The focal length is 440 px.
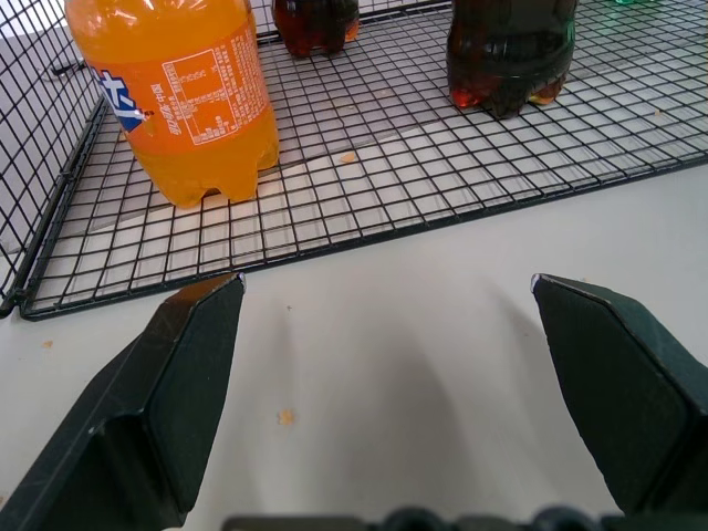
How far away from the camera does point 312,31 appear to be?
0.280 metres

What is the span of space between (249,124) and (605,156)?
15.2cm

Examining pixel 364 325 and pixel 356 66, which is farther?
pixel 356 66

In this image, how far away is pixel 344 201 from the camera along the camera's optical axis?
0.617 ft

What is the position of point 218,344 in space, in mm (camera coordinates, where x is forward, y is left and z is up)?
(88, 27, -16)

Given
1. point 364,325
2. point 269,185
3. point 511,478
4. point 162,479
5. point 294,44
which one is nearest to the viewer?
point 162,479

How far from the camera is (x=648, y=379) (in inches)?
2.56

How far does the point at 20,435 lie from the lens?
0.127 metres

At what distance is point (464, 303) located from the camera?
143 millimetres

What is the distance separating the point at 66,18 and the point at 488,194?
0.542 ft

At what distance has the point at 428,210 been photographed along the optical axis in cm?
17.8

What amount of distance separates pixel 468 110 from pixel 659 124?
3.53 inches

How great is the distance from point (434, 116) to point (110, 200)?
0.167 metres

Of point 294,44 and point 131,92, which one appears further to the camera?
point 294,44

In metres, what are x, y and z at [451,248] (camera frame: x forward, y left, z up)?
(0.163, -0.036, 0.007)

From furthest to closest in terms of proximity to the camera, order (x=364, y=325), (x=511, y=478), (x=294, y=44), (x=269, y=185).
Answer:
(x=294, y=44) > (x=269, y=185) > (x=364, y=325) > (x=511, y=478)

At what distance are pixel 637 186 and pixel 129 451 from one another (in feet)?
0.643

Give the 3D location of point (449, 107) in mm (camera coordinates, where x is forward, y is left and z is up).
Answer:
(235, -51, 86)

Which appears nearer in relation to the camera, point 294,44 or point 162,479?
point 162,479

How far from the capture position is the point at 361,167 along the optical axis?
20.6 centimetres

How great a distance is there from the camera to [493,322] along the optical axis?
137mm

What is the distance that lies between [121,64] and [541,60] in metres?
0.171

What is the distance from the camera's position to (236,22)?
15.3cm
